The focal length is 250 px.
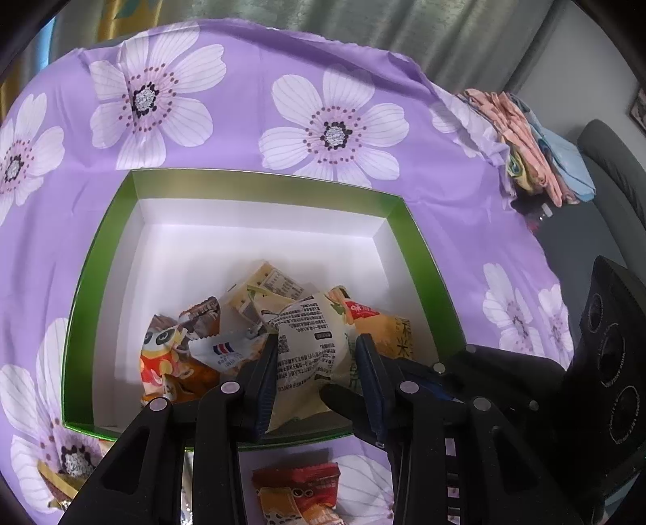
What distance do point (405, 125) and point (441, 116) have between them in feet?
0.30

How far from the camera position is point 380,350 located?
0.555 feet

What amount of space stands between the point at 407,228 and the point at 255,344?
0.594 feet

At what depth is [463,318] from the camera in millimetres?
271

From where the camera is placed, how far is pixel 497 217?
1.625 ft

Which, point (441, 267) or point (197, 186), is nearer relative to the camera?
point (197, 186)

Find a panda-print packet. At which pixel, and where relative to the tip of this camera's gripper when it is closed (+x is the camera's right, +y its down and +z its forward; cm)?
(170, 355), offset (-8.5, 1.0, -1.4)

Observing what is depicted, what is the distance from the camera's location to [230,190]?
200mm

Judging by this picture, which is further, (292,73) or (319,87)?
(319,87)

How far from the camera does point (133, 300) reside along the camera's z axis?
0.547 ft

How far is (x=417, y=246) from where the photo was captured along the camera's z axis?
0.22 m

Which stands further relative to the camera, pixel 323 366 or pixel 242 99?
pixel 242 99

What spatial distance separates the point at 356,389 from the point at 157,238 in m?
0.22

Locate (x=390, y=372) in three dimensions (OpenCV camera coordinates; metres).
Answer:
(0.027, 0.038, 0.091)

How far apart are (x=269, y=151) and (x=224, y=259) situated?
0.20m

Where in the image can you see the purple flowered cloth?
(242, 133)

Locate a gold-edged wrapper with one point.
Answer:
(57, 485)

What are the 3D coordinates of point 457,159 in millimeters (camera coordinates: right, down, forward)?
(251, -214, 372)

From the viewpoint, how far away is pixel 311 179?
0.21m

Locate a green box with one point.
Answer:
(101, 259)

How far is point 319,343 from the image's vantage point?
0.365 ft

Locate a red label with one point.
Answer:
[361,309]

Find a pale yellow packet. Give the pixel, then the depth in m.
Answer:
(267, 287), 0.198 m
